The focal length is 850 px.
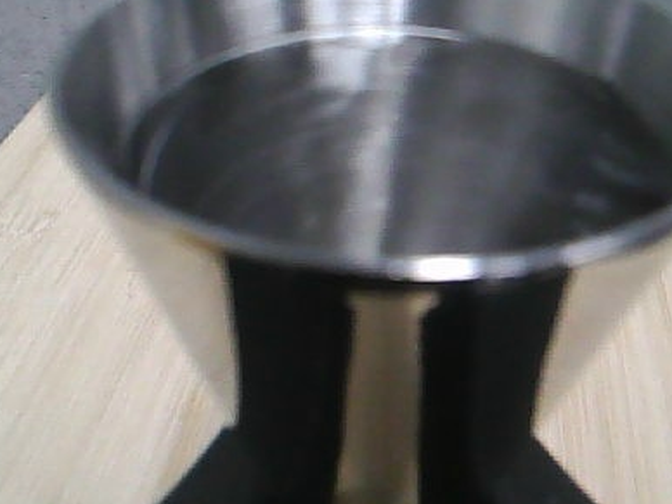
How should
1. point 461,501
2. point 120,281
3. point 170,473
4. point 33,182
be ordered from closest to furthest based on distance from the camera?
point 461,501 < point 170,473 < point 120,281 < point 33,182

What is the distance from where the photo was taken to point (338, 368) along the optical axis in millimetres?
52

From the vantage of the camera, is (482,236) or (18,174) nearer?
(482,236)

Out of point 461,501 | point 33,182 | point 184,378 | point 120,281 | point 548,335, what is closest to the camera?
point 548,335

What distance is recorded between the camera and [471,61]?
87 mm

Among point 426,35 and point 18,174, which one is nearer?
point 426,35

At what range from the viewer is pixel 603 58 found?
79 millimetres

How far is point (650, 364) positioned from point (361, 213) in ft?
0.51

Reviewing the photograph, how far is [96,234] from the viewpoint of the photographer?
26.6cm

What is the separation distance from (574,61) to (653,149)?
0.01 metres

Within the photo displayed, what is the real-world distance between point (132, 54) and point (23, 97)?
12.58 inches

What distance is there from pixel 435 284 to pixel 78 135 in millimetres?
29

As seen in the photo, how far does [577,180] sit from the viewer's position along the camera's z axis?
8.3cm

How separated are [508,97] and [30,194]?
22.8 cm

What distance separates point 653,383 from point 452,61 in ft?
0.51

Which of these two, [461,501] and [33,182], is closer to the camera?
[461,501]

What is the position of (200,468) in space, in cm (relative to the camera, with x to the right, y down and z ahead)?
(-1.2, 1.9, 8.0)

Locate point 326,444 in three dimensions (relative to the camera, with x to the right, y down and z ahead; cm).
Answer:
(-0.1, 1.3, 6.2)

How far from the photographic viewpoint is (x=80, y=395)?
8.64 inches

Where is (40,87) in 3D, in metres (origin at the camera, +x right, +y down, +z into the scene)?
(-0.126, -0.071, 0.370)

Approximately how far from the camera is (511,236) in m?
0.09

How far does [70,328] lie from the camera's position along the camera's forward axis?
0.777 ft

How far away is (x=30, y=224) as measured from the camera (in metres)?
0.27
